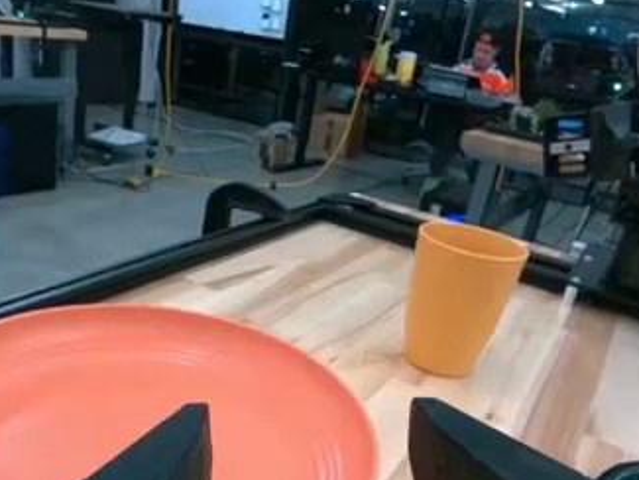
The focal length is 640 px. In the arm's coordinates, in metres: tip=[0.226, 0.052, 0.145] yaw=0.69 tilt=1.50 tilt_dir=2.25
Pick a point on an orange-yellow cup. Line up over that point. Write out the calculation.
Orange-yellow cup: pixel (468, 260)
Spot straight below the gripper: below the picture
Error right in the picture ≈ 0.152 m
Error up in the picture ≈ 0.324 m
Picture right, in the arm's axes = (cos(yaw), sin(yaw)) = (cos(0.69), sin(0.69)) = (0.771, 0.637)
Picture up, in the arm's axes = (-sin(yaw), cos(yaw)) = (-0.637, 0.771)
Move = error right × picture right + error up × picture up = 0.152 × (0.771, 0.637) + 0.324 × (-0.637, 0.771) = (-0.089, 0.347) m
Target = tip + move = (0.226, 0.052) + (-0.089, 0.347) = (0.137, 0.399) m
Length of the move = √((-0.089)² + 0.347²) = 0.358 m
Lined up before the move (within 0.02 m)? 0.358 ≥ 0.02, so no
